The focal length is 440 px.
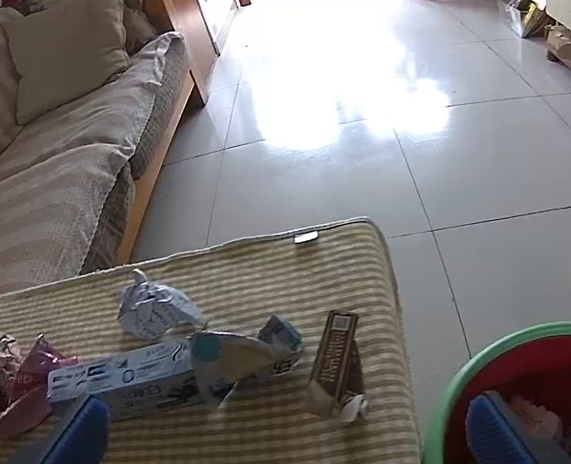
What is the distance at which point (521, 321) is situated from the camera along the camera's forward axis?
0.80 metres

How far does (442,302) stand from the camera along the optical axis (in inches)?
35.02

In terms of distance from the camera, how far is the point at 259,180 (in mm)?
1378

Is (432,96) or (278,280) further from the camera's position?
(432,96)

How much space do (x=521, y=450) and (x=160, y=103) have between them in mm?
1396

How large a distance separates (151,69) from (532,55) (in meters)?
1.57

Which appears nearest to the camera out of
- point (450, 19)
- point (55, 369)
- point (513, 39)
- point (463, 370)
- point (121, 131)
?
point (463, 370)

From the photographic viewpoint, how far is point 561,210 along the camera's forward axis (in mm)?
980

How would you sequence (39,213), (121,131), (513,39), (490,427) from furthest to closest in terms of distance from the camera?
1. (513,39)
2. (121,131)
3. (39,213)
4. (490,427)

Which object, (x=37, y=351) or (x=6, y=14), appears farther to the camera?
(x=6, y=14)

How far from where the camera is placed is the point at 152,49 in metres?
1.48

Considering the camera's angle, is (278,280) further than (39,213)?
No

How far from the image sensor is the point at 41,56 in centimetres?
135.5

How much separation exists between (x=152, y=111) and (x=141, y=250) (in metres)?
0.42

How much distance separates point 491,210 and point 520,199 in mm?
95

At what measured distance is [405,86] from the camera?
1.61m

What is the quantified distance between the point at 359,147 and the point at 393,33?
1095 millimetres

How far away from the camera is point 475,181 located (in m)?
1.14

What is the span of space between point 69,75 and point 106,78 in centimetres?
15.3

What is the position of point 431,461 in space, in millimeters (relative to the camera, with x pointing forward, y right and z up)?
(282, 109, -167)

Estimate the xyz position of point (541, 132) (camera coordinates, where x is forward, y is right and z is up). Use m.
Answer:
(1.224, 0.815, 0.334)

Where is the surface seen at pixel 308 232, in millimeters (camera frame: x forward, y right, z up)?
(476, 25, -1)

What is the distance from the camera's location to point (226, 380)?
13.16 inches
